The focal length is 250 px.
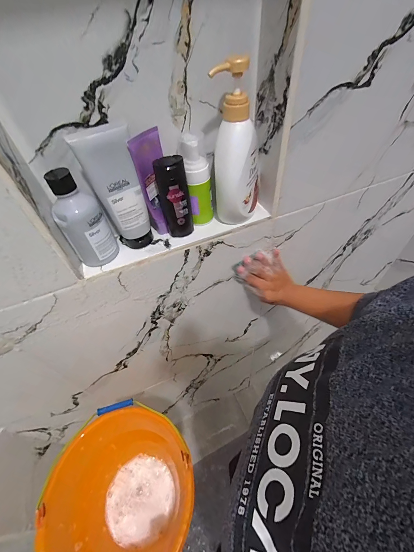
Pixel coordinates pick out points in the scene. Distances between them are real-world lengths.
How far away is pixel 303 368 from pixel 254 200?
0.912ft

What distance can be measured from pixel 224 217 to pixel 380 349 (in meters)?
0.295

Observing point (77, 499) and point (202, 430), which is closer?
point (77, 499)

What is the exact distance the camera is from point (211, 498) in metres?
1.000

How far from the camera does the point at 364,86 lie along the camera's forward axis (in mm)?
342

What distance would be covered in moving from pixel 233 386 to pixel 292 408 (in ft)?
3.286

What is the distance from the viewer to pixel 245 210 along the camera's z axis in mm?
416

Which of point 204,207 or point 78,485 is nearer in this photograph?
point 204,207

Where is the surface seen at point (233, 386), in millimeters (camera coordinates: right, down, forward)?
(127, 519, 1171)

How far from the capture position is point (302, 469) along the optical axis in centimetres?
20.7

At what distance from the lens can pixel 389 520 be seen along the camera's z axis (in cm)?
15.3

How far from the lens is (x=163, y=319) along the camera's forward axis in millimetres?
547

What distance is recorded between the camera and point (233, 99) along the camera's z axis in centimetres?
32.1

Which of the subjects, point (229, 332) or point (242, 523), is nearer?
point (242, 523)

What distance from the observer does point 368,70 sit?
1.074 feet

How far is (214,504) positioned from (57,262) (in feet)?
3.774

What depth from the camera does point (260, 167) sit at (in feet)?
1.392

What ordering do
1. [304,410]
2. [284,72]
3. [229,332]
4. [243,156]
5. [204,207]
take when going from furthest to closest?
[229,332]
[204,207]
[243,156]
[284,72]
[304,410]

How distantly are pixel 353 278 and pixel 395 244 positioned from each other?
158 mm

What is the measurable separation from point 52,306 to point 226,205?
327 mm

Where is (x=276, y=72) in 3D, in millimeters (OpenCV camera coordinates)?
(88, -259, 316)

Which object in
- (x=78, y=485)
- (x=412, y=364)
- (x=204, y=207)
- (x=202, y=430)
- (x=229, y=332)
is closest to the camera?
(x=412, y=364)

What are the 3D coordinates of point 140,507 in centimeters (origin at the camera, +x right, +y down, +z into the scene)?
(-13.9, 48.3, 51.8)
